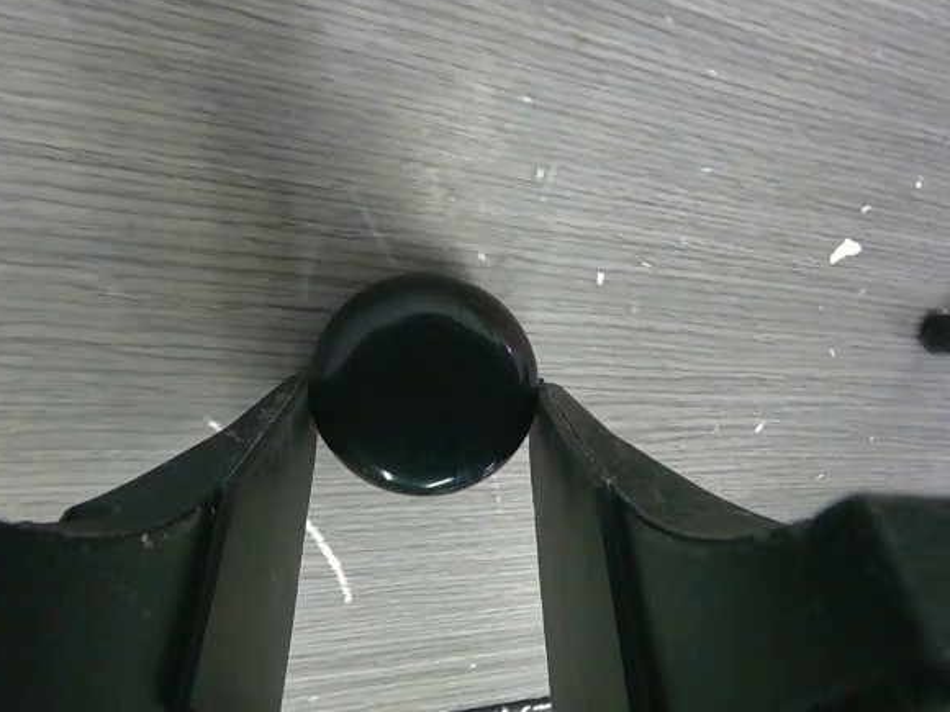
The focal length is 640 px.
Can you tell how far the round glossy black charging case seen at (423,382) is from the camera in mm? Answer in a sentence.
Measured from the camera, the round glossy black charging case seen at (423,382) is 130 mm away.
Looking at the image, how far left or right of the fingertips is the round glossy black charging case seen at (423,382) in mm? Answer in a sentence.
The lateral offset of the round glossy black charging case seen at (423,382) from the gripper fingertips is 2 mm right.
